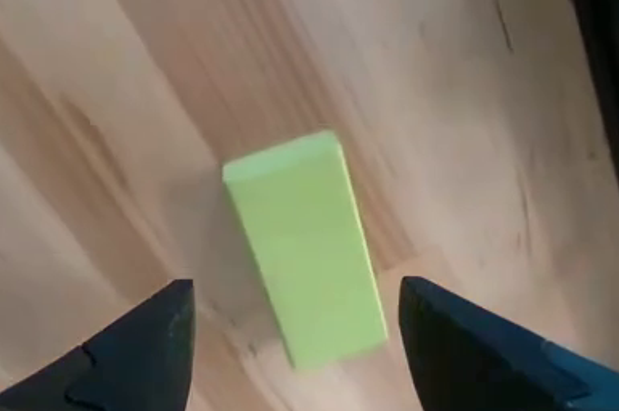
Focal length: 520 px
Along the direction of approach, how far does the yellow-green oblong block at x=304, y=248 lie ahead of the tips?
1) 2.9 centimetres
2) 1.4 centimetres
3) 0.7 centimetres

1

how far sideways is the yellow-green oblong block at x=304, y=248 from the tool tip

0.3 centimetres right

